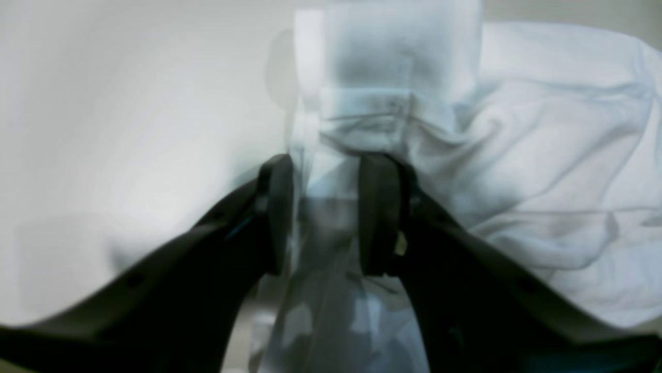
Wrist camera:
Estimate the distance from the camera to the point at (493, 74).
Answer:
~13.0cm
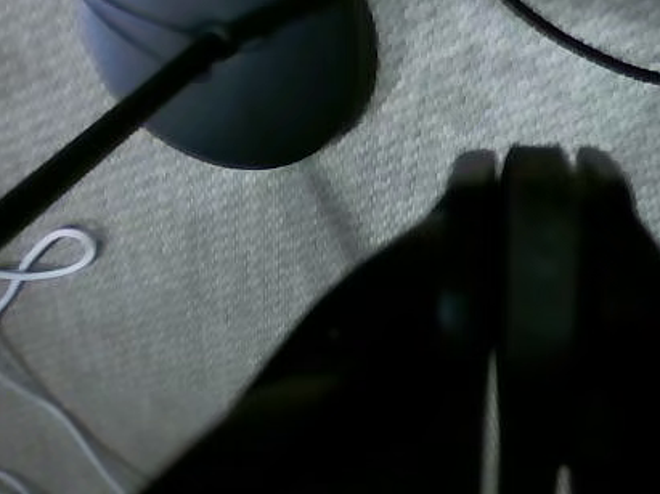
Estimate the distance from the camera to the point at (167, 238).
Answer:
~124.5cm
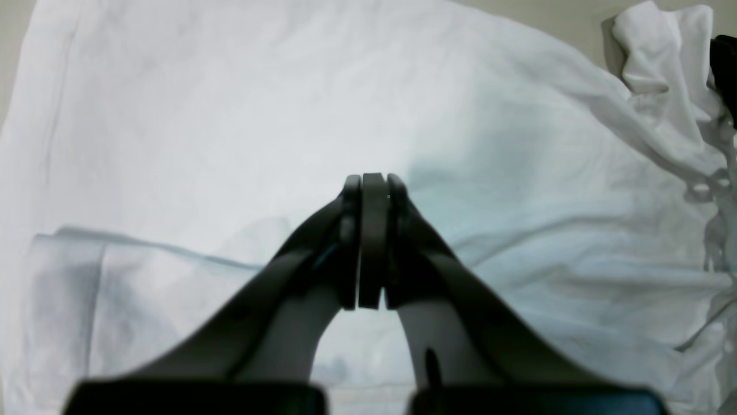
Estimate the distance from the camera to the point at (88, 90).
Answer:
~17.0cm
